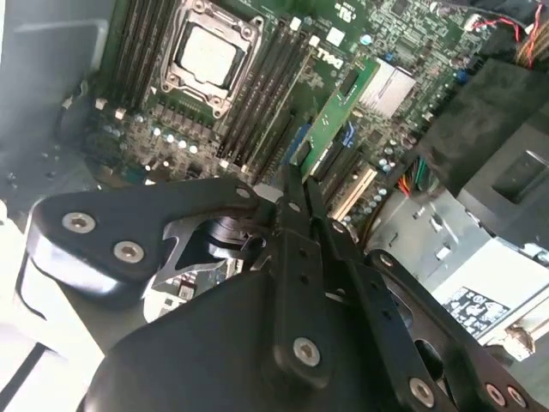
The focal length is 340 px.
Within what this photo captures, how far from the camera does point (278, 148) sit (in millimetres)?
356

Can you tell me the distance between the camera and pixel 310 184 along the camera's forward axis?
15.7 cm

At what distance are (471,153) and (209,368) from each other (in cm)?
26.1

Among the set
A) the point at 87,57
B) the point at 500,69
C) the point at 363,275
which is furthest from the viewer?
the point at 87,57

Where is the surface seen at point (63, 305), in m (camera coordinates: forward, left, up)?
(0.071, 0.044, -0.021)

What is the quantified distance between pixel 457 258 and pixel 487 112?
4.51 inches

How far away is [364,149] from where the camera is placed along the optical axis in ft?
1.181

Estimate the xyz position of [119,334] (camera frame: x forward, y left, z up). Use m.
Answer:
(0.069, 0.032, -0.027)

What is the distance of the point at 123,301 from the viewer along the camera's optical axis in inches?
2.85

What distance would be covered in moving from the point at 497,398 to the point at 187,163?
13.56 inches

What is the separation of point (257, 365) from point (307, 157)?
117mm

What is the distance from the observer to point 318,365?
0.064 meters

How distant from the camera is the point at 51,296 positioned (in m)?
0.073

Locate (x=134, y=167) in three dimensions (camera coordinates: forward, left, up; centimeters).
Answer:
(38.2, 15.7, 4.0)

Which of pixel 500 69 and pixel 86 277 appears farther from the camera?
pixel 500 69

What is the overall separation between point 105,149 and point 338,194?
26.5cm

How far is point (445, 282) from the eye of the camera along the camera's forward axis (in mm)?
260

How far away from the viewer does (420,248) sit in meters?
0.303

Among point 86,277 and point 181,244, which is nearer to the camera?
point 86,277

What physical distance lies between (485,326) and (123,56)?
402 mm

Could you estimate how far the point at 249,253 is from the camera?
0.381ft

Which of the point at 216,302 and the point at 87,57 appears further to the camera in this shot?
the point at 87,57

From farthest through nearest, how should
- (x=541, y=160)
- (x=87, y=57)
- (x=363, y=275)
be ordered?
(x=87, y=57), (x=541, y=160), (x=363, y=275)
